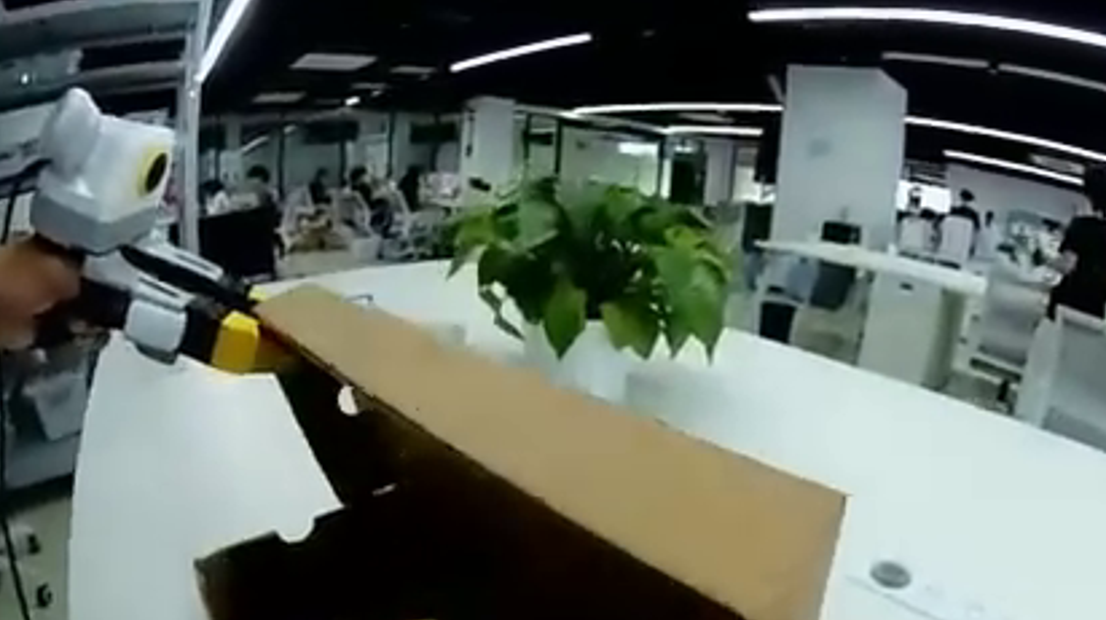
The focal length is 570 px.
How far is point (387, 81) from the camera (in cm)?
557.1
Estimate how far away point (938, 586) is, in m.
0.42
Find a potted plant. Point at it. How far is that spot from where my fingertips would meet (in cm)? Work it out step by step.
Where the fingertips would meet: at (660, 601), depth ≈ 12.8 cm
Potted plant: at (608, 269), depth ≈ 63.2 cm
Forward = object depth − fingertip depth = 63.2 − 12.8 = 50.4 cm
Right of the fingertips ≈ -1.7 cm
Down from the fingertips ≈ -16.8 cm
Total distance = √(forward² + right² + down²) = √(50.4² + (-1.7)² + (-16.8)²) = 53.2 cm
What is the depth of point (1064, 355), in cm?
154.6
